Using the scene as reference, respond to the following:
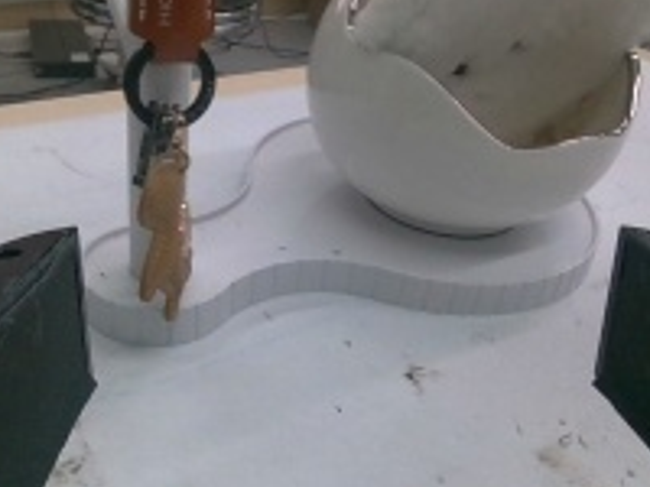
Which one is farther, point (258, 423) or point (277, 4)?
point (277, 4)

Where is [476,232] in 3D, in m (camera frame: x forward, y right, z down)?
(0.300, 0.063, -0.005)

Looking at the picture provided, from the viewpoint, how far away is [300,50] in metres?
2.597

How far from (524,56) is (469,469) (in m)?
0.169

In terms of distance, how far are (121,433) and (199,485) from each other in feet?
0.100

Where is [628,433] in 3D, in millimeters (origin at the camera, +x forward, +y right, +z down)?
(242, 102, 64)

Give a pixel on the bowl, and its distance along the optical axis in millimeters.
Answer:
(472, 134), 253 millimeters

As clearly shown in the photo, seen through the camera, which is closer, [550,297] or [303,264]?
[303,264]

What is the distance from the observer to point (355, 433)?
22.4cm

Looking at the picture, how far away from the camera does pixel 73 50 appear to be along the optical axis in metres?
2.137

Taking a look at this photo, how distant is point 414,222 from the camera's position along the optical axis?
30.2 centimetres

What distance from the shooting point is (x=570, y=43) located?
291 mm

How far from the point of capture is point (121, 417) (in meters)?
0.214

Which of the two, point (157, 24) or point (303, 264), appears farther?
point (303, 264)

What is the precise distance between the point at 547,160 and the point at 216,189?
0.144 metres

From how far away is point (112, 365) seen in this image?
0.760 ft

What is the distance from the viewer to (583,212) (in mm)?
350

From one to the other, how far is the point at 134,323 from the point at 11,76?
206.1cm
